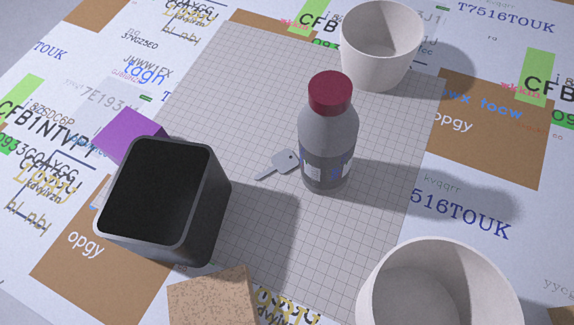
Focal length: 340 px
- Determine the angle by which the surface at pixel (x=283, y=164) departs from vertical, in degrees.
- Roughly 90°.
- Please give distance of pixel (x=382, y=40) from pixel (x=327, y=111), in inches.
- Roughly 9.2 inches.
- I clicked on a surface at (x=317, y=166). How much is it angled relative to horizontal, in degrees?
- Roughly 90°.
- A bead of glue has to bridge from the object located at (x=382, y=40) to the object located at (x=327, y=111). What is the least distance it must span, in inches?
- Roughly 3.3 inches.
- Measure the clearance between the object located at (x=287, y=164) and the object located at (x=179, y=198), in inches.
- Roughly 0.9 inches.
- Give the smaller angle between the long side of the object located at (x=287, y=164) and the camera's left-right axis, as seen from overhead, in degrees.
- Roughly 31°.
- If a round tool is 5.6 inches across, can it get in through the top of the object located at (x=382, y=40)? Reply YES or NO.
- NO.
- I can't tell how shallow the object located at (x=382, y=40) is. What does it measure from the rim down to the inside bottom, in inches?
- Roughly 2.2 inches.
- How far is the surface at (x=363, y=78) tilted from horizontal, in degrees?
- Roughly 83°.
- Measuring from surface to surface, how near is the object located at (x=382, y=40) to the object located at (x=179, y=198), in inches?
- Roughly 6.8 inches.
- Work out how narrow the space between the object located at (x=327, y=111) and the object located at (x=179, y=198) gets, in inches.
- Roughly 2.8 inches.
